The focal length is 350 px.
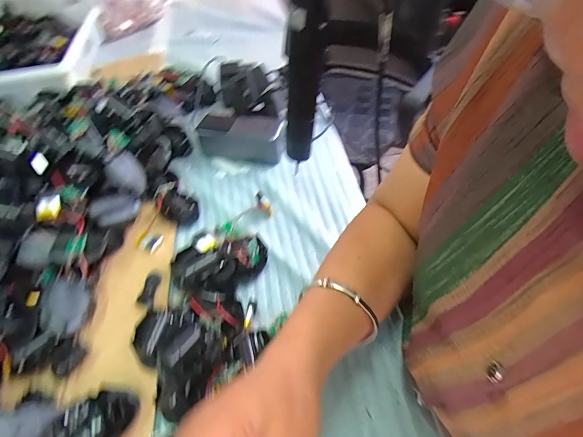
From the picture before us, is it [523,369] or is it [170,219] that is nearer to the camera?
[523,369]

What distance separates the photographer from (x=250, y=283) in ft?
1.349

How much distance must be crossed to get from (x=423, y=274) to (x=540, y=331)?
0.284 ft

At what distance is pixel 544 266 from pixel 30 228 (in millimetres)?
492

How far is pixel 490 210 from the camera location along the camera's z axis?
0.218 metres

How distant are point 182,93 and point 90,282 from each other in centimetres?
37.4

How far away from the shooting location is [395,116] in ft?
3.592

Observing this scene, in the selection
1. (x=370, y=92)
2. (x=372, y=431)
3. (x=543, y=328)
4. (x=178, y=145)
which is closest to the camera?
(x=543, y=328)

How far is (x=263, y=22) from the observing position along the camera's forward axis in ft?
3.184

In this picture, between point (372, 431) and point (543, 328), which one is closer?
point (543, 328)

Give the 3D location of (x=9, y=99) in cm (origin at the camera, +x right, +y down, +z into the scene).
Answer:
(-54.2, -22.9, 68.3)

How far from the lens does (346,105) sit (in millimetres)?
1180

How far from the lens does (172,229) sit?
47.3 cm

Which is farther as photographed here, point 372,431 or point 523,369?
point 372,431

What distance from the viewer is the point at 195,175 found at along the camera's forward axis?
53.2cm

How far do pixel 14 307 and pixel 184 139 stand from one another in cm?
31.5

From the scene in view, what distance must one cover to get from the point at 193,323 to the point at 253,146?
282mm

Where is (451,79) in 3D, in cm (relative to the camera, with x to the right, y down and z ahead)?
(11.4, -9.9, 25.4)

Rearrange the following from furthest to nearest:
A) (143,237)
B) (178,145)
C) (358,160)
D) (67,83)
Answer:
(358,160), (67,83), (178,145), (143,237)

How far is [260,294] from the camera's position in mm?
402

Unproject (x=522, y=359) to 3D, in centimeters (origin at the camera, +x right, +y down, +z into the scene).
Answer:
(12.8, 7.8, 19.8)

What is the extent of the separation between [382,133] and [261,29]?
44.9cm

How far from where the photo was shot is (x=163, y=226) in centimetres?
47.0
